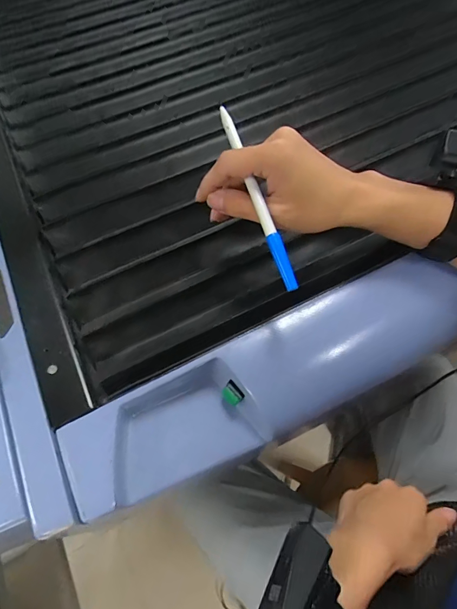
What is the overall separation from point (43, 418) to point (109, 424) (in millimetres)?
57

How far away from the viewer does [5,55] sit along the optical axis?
54.0 centimetres

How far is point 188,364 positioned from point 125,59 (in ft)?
1.703

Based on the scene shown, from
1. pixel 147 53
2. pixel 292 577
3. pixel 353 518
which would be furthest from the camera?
pixel 147 53

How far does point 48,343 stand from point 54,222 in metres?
0.154

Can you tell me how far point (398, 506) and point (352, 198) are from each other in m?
0.287

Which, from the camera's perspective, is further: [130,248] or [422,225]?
[130,248]

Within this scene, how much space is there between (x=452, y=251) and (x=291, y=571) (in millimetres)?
287

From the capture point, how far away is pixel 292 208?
30.0 centimetres

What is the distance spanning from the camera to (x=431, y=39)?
50.8 centimetres

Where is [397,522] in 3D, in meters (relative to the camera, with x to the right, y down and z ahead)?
(0.152, 0.196, 0.336)

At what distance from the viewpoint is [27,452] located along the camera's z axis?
0.298 meters

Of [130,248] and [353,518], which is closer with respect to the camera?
[353,518]

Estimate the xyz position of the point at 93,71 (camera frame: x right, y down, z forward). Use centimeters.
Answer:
(-18.4, -31.8, 51.0)

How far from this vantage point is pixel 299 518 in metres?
0.476

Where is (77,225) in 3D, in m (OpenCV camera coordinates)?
(-0.168, -0.088, 0.416)

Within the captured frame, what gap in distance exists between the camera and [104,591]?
0.935m

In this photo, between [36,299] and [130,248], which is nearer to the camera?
[36,299]

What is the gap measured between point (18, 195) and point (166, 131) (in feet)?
0.618

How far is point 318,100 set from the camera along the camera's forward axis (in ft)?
1.558

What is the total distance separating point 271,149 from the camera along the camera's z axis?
28.0 centimetres

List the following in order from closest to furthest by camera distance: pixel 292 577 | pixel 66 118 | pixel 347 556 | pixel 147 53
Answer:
pixel 292 577 → pixel 347 556 → pixel 66 118 → pixel 147 53

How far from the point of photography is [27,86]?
1.649ft
